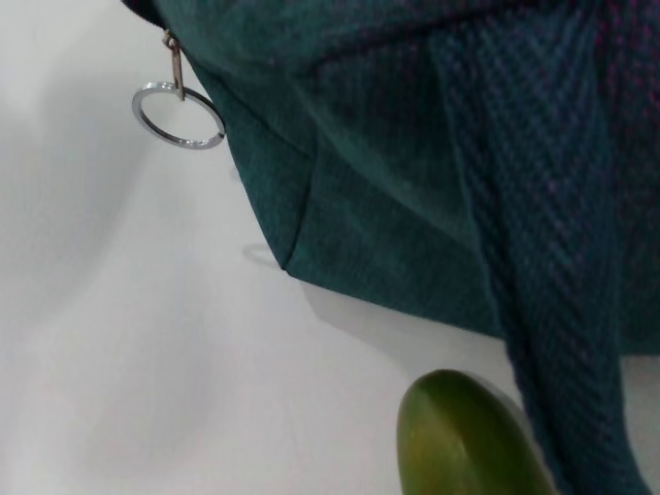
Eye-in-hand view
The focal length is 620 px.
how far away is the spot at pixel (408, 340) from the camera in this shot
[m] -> 0.236 meters
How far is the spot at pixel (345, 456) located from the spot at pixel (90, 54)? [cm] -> 22.2 centimeters
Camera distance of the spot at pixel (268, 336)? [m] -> 0.242 meters
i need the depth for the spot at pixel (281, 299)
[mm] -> 247 millimeters
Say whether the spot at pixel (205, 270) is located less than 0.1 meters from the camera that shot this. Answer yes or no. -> No
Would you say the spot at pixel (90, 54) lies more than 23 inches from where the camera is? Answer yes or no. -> No
